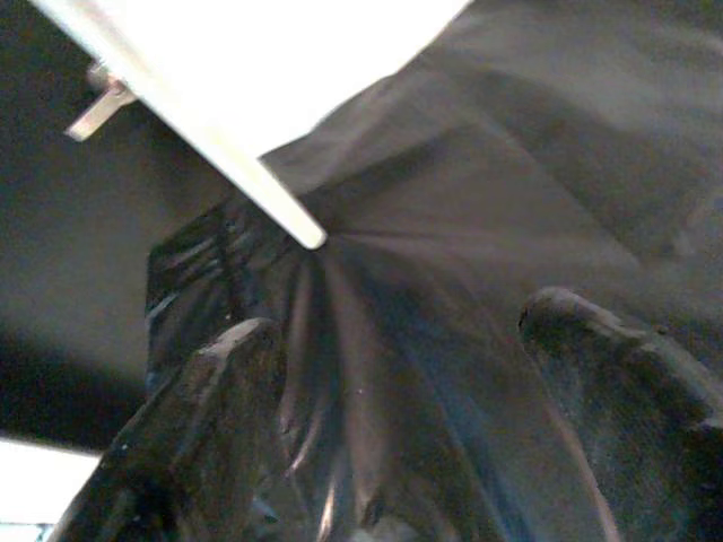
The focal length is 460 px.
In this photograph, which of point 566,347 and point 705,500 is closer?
point 705,500

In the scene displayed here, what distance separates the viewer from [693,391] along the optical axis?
0.061m

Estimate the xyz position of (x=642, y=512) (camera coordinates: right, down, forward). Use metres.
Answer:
(0.040, 0.035, 0.067)

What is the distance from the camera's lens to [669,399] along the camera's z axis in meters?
0.063

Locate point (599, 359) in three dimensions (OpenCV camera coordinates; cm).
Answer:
(3.9, 1.5, 7.7)

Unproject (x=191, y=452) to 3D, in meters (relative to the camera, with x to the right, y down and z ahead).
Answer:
(-0.023, 0.024, 0.061)

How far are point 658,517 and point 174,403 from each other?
71 millimetres

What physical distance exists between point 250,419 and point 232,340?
14mm

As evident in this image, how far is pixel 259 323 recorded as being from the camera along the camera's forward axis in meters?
0.095

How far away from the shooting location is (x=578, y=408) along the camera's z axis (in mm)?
84

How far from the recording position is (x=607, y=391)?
0.076 m

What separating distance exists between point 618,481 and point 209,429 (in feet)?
0.209

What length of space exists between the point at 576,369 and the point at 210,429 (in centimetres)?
6.4

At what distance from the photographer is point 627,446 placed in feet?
0.234

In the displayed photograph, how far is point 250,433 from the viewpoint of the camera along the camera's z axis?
0.268 feet

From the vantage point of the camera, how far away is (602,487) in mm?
75

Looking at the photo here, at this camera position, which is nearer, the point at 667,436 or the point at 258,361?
the point at 667,436

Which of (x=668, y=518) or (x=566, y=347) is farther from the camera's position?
(x=566, y=347)

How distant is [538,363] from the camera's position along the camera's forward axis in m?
0.099

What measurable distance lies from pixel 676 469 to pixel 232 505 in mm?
65
